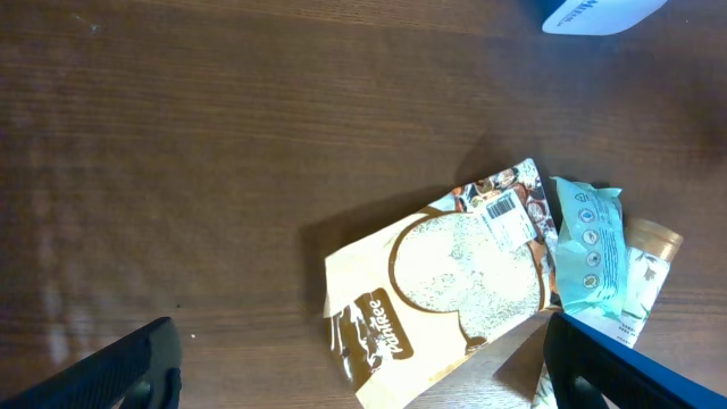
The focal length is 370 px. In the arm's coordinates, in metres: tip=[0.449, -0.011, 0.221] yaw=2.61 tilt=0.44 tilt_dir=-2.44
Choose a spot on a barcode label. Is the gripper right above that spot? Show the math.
Barcode label: at (503, 205)
Where the gripper would land: (322, 233)
Error right in the picture ≈ 0.161 m
Error up in the picture ≈ 0.025 m
Picture right, in the arm's axes = (cos(yaw), sin(yaw)) = (cos(2.61), sin(2.61)) = (-0.862, 0.507)
Picture up, in the arm's axes = (-sin(yaw), cos(yaw)) = (-0.507, -0.862)
Move = error right * picture right + error up * picture up = 0.161 * (-0.862, 0.507) + 0.025 * (-0.507, -0.862) = (-0.151, 0.060) m
Target = tip + move = (0.449, -0.011) + (-0.151, 0.060) = (0.298, 0.049) m
Length of the move = sqrt((-0.151)^2 + 0.060^2) = 0.162 m
Lined up (within 0.02 m)? 0.162 >= 0.02, so no
